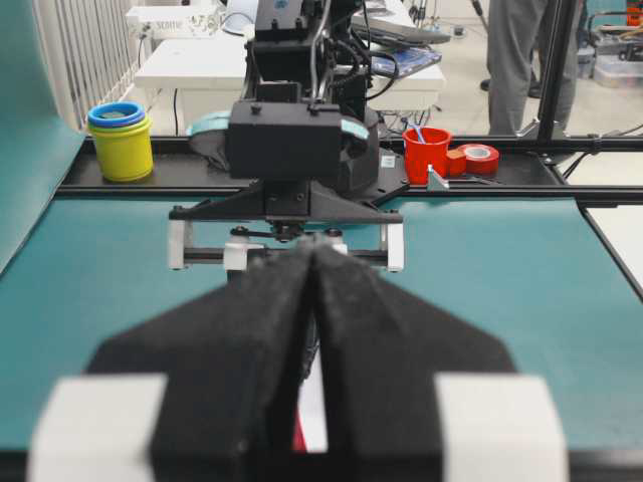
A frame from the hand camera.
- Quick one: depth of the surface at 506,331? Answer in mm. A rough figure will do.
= 589
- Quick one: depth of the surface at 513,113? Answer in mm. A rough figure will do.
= 2438
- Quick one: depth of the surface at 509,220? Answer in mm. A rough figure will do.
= 761
